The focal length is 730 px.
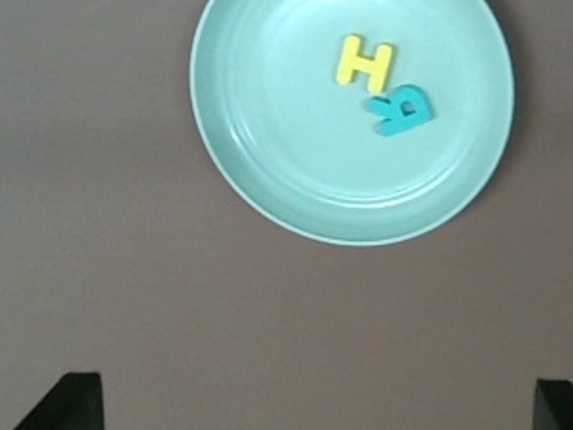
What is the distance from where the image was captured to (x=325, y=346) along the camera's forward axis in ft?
1.785

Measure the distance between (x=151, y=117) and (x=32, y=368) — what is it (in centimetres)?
25.5

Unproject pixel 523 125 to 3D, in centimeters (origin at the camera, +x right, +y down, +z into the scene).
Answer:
(14.6, -5.5, 43.6)

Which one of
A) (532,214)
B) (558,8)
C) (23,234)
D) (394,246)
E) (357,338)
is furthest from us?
(23,234)

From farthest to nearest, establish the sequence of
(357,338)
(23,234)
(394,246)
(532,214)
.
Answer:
(23,234)
(357,338)
(394,246)
(532,214)

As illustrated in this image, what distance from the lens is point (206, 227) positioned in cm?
53.2

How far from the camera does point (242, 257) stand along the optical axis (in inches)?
21.01

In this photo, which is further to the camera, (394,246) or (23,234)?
(23,234)

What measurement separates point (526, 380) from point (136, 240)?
296mm

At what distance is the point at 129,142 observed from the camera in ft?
1.714

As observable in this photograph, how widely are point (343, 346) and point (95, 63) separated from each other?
0.264 m

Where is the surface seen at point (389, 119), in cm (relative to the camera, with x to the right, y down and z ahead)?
(6.4, -6.0, 45.0)

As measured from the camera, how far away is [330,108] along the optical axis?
18.29 inches

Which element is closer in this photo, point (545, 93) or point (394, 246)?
point (545, 93)

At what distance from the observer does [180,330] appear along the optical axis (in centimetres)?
57.6

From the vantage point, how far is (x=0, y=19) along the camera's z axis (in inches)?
20.14

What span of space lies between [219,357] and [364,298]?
0.129m

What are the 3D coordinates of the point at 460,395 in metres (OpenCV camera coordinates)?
(0.126, 0.128, 0.528)

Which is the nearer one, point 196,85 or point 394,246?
point 196,85

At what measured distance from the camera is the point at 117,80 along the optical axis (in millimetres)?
505

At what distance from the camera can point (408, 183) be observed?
18.32 inches

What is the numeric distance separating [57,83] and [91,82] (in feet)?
0.087

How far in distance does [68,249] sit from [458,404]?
0.311 m
